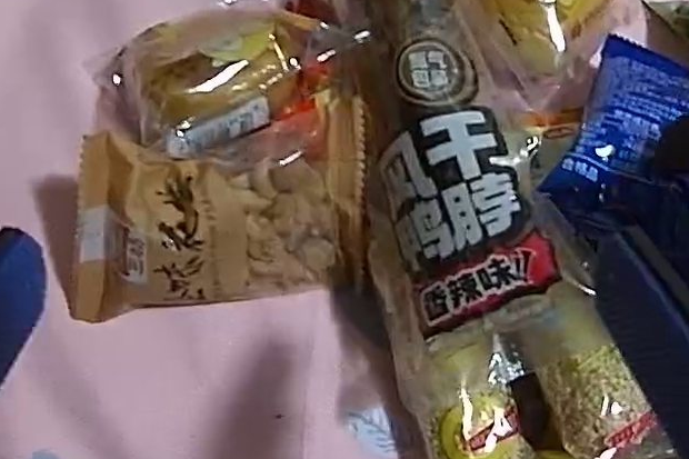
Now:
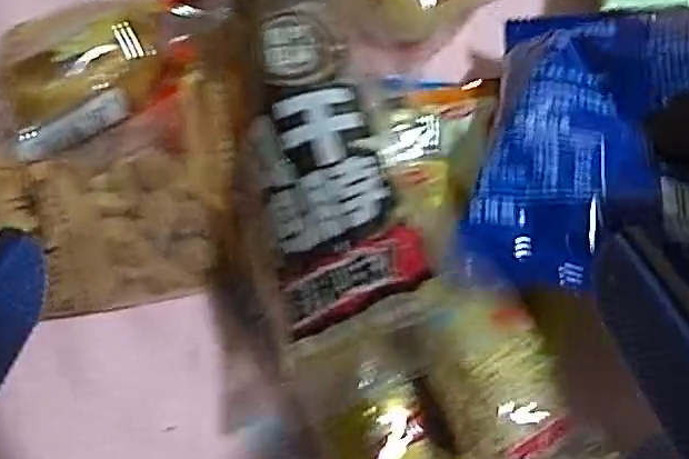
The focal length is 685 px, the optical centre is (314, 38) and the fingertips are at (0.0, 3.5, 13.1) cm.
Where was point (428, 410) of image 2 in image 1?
[524, 407]
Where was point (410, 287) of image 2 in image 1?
[539, 290]
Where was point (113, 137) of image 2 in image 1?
[255, 141]
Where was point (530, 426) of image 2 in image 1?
[622, 417]
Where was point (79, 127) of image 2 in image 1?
[228, 129]
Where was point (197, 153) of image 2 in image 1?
[333, 162]
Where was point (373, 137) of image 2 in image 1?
[507, 155]
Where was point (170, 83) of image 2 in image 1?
[306, 95]
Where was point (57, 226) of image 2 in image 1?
[204, 221]
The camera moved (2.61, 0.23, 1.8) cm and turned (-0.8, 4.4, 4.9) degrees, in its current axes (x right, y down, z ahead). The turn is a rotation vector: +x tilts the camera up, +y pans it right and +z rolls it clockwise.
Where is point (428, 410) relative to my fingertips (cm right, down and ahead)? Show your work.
In image 1: (524, 407)
Lens distortion: too large to triangulate
Depth: about 15.4 cm
Right of the camera: about 2.9 cm
Down from the camera: about 9.5 cm
Offset = (right, down, depth) - fingertips = (2.9, 9.5, 15.4) - (0.0, 3.5, 13.1) = (2.9, 6.0, 2.3) cm
Between the fingers? no
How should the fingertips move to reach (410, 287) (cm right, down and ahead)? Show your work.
In image 1: (539, 290)
Lens distortion: too large to triangulate
Depth: about 14.4 cm
Right of the camera: about 2.1 cm
Down from the camera: about 5.5 cm
Offset = (right, down, depth) - fingertips = (2.1, 5.5, 14.4) - (0.0, 3.5, 13.1) = (2.1, 2.0, 1.3) cm
Between the fingers? no
